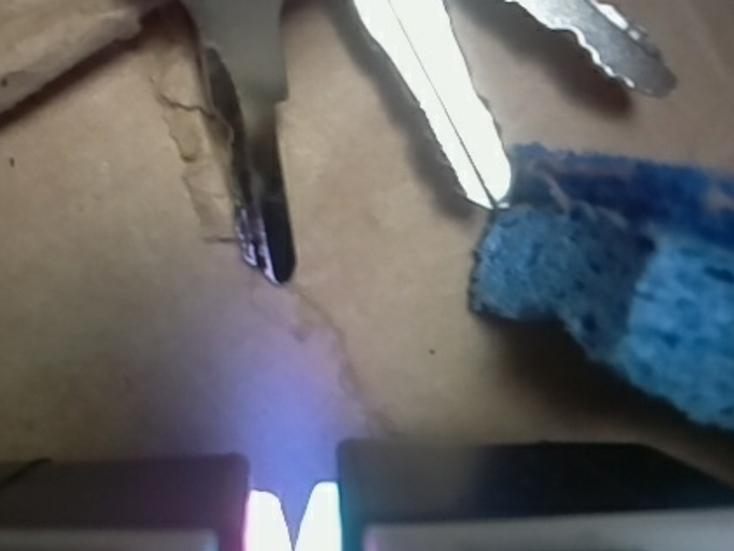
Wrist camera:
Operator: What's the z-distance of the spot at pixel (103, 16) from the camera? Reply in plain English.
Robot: The distance from the camera to the spot at pixel (103, 16) comes out to 5.4 centimetres.
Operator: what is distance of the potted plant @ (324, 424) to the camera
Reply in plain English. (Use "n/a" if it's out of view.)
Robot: n/a
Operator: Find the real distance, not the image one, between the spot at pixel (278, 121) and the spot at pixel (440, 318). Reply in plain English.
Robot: The spot at pixel (440, 318) lies at a distance from the spot at pixel (278, 121) of about 3.0 centimetres.
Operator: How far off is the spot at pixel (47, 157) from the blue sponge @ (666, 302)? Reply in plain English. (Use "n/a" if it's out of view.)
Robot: The blue sponge @ (666, 302) and the spot at pixel (47, 157) are 6.1 centimetres apart.
